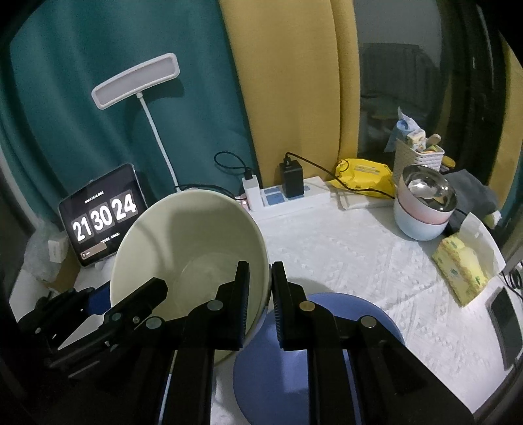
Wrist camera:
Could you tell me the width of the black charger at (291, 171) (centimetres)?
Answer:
~4.3cm
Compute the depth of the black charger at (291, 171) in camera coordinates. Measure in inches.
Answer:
~14.4in
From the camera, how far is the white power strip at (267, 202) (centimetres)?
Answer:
~40.6cm
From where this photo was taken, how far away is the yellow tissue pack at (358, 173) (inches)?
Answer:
~14.3in
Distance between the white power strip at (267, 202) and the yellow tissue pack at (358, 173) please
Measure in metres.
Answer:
~0.196m
